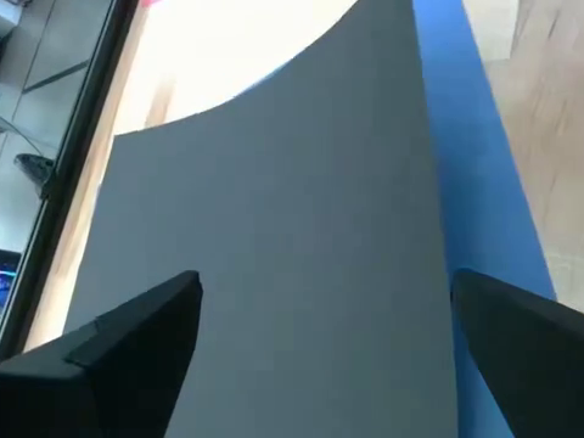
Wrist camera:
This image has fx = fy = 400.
How far from the point at column 484, row 83 is the point at column 580, row 163?
a) 2.2 cm b) 9.8 cm c) 4.7 cm d) 1.1 cm
-> c)
Which is at a greater distance from the camera, the point at column 7, row 40 or the point at column 274, row 23?
a) the point at column 274, row 23 b) the point at column 7, row 40
-> b)
What's the camera's distance to the point at column 80, row 33?
a) 164.4 cm b) 233.9 cm c) 115.5 cm d) 332.8 cm
-> d)
Distance, the point at column 197, row 114 to the point at column 274, row 23?
a) 3.9 cm b) 7.6 cm c) 2.1 cm d) 1.1 cm
-> b)
